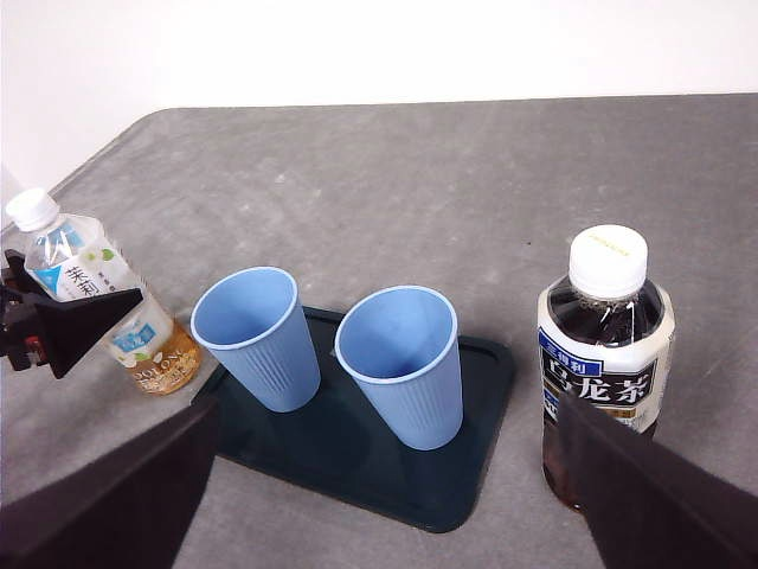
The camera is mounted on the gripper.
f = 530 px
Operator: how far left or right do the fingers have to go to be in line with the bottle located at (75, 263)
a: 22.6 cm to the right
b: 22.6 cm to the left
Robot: b
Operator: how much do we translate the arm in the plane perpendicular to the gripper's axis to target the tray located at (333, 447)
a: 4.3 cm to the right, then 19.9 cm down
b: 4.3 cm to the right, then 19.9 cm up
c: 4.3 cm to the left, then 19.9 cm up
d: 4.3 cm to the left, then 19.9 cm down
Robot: d
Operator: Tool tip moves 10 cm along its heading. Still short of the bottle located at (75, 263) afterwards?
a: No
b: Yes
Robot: b
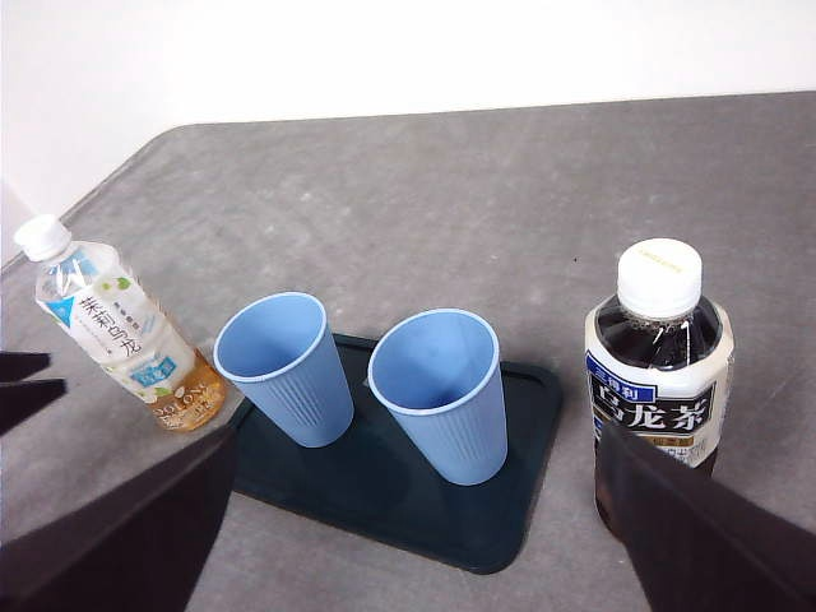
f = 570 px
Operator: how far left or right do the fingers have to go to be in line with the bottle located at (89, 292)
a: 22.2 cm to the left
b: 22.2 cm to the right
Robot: a
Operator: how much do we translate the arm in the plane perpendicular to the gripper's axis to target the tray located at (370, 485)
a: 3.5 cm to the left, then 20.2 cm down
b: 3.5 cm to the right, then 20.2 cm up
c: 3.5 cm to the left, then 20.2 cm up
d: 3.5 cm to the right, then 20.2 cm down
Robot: a
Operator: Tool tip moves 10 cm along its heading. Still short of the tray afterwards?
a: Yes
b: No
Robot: a
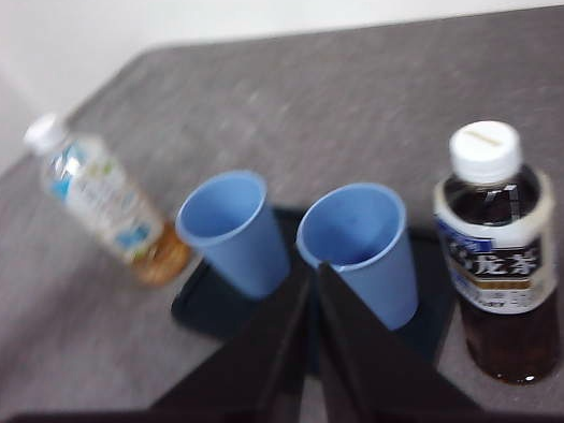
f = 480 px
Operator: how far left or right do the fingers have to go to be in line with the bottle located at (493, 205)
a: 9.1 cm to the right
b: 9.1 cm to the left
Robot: a
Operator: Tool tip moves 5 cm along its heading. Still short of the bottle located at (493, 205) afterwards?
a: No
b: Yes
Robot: b
